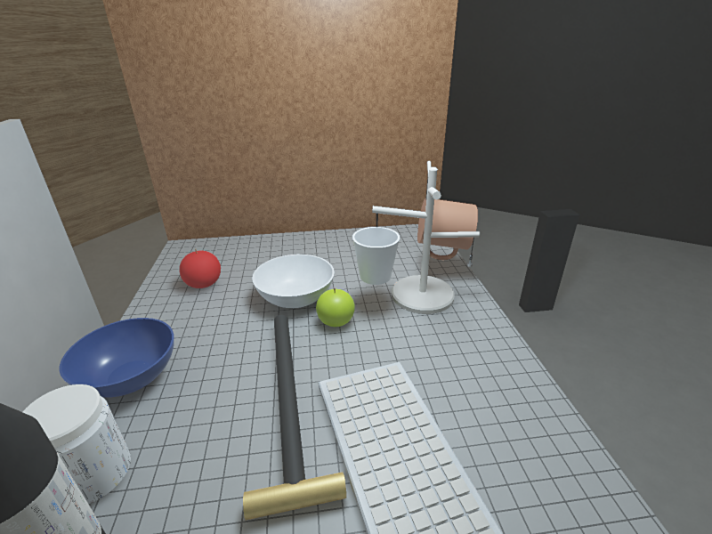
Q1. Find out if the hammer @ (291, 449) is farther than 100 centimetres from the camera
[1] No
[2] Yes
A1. 1

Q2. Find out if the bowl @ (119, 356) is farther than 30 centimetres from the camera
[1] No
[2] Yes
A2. 2

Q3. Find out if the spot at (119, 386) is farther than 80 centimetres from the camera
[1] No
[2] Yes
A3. 1

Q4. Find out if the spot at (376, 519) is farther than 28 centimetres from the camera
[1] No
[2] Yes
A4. 2

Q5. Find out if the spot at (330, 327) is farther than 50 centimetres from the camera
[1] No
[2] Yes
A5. 2

